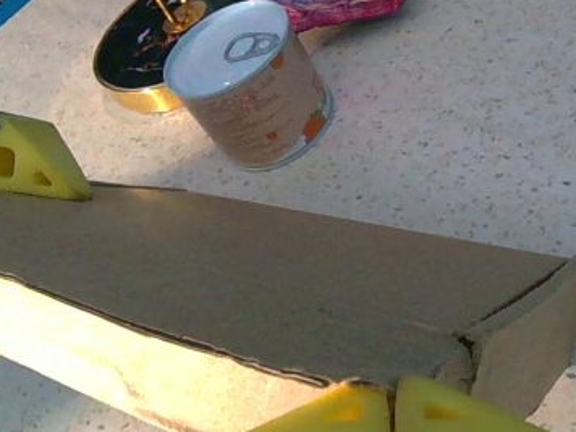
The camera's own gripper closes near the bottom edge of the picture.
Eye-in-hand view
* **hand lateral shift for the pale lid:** 8.5 cm to the left
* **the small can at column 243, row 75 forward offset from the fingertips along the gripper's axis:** 24.0 cm
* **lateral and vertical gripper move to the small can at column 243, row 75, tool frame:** 7.3 cm to the left; 2.2 cm down
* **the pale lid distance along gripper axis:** 27.0 cm
